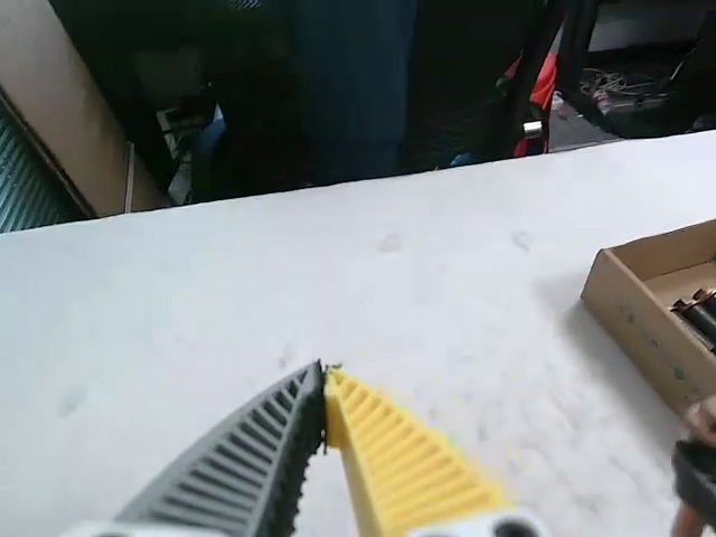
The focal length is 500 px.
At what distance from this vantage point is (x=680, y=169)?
443 mm

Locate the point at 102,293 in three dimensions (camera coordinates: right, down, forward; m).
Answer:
(-0.216, 0.019, 0.425)

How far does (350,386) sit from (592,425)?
0.748 ft

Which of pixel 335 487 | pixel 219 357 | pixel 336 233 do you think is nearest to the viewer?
pixel 335 487

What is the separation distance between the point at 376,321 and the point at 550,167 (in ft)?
0.766

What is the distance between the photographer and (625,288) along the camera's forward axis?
0.326m

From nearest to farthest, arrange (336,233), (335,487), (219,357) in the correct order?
(335,487) < (219,357) < (336,233)

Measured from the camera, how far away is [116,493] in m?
0.295

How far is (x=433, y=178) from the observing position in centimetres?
47.5

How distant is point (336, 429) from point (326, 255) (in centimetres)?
30.8

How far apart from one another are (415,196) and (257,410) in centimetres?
37.8

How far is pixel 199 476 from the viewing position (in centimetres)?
8.4

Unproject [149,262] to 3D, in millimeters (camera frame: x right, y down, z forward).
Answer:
(-186, -8, 448)

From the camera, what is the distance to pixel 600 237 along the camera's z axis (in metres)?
0.396

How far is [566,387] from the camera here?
1.018 feet

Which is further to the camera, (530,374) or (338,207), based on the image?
(338,207)

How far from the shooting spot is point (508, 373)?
320mm

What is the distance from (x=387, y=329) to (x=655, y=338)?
16.7 centimetres

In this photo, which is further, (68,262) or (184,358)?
(68,262)

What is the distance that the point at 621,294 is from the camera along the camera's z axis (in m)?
0.330

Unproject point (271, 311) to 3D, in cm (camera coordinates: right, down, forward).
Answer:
(-6.7, 3.1, 38.3)

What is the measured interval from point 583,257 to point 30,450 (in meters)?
0.406
